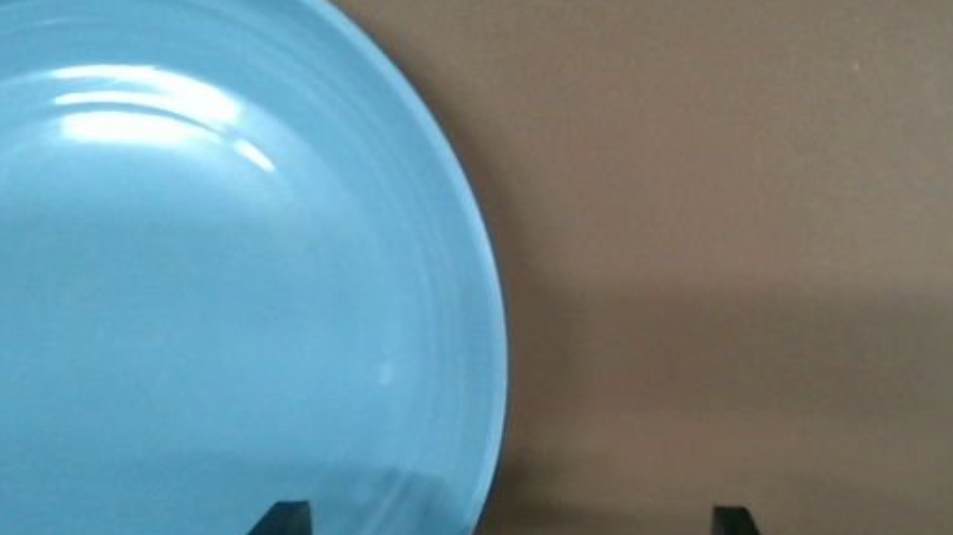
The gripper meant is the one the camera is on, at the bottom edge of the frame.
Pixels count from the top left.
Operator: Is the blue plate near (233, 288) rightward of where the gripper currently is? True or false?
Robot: False.
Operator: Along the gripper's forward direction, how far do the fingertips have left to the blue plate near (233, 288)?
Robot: 0.9 in.
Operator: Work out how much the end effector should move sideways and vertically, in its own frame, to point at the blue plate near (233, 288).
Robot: Left by 2.8 in, then up by 2.0 in.
